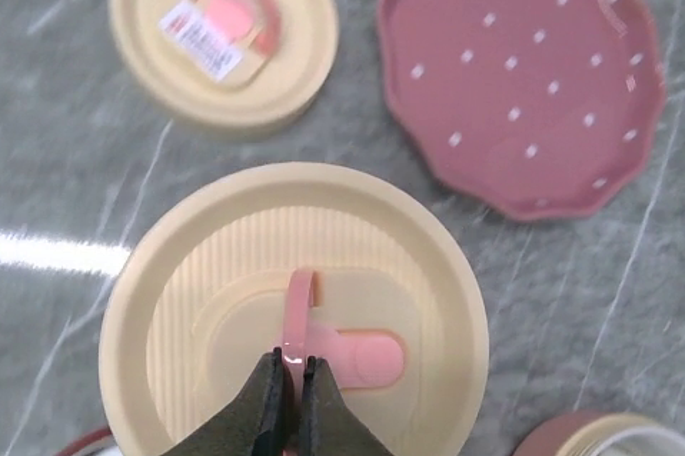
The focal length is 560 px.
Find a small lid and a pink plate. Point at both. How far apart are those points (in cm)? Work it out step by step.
Small lid: pixel (228, 36), depth: about 28.0 cm
Pink plate: pixel (522, 79), depth: about 34.0 cm
Difference across the image: about 17.0 cm
Depth difference = 34.0 - 28.0 = 6.0 cm
Distance = sqrt(difference across the image^2 + depth difference^2) = sqrt(17.0^2 + 6.0^2) = 18.0 cm
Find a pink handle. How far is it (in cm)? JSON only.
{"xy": [265, 43], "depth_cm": 28.4}
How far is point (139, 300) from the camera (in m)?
0.149
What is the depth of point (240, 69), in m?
0.283
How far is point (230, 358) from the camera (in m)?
0.158
